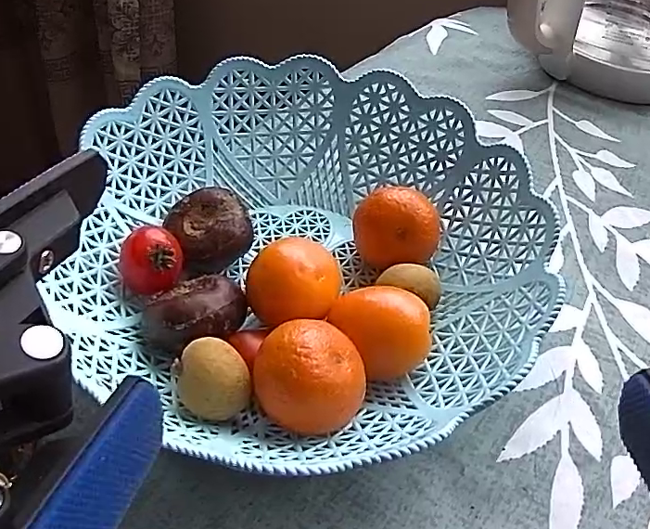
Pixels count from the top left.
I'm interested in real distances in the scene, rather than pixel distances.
Distance between pixel x=131, y=425 and pixel x=233, y=238 please
=> ~15.4 cm.
Distance between pixel x=475, y=486 and pixel x=250, y=511 please
=> ~8.2 cm.
Distance between pixel x=480, y=449 and pixel x=311, y=183 please
=> ~16.1 cm.
Is pixel x=131, y=425 in front of pixel x=233, y=238, as seen from the camera? Answer yes or no.
=> Yes.
Pixel x=475, y=486 vs pixel x=311, y=183: is the first one farther from the camera? Answer yes or no.
=> No.
How far away does pixel x=250, y=511 sit from the point where this was shot?
=> ~19.1 cm.
I want to know how far pixel x=480, y=449 is from the camera.
=> ~20.8 cm.
